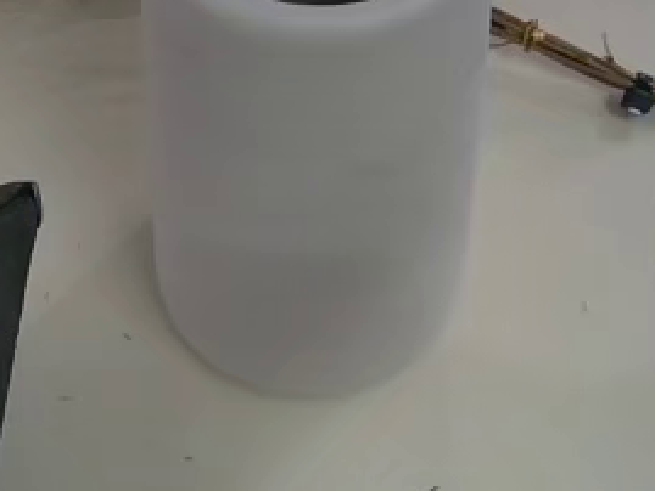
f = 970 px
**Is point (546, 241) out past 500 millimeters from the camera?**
Nope

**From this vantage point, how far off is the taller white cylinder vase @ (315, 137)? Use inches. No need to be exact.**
I'd estimate 6 inches.

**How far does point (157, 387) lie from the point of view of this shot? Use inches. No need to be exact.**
Point (157, 387) sits about 10 inches away.

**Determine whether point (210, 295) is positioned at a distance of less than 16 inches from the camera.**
Yep

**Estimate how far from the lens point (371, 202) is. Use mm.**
Point (371, 202) sits about 179 millimeters away.

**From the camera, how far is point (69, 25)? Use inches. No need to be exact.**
About 12 inches.

